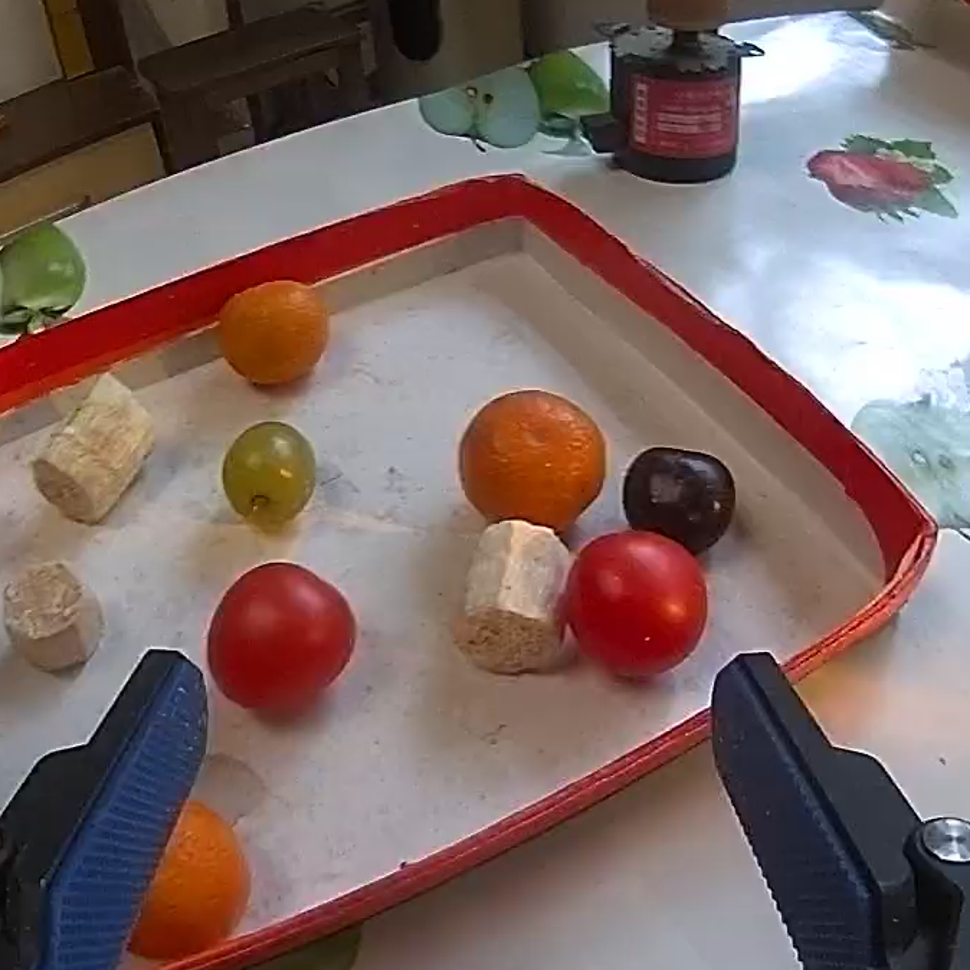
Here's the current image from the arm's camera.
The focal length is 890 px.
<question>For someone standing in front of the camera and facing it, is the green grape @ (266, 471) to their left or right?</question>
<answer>Right</answer>
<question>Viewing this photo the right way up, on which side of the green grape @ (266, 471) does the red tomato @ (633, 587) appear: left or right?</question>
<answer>Right</answer>
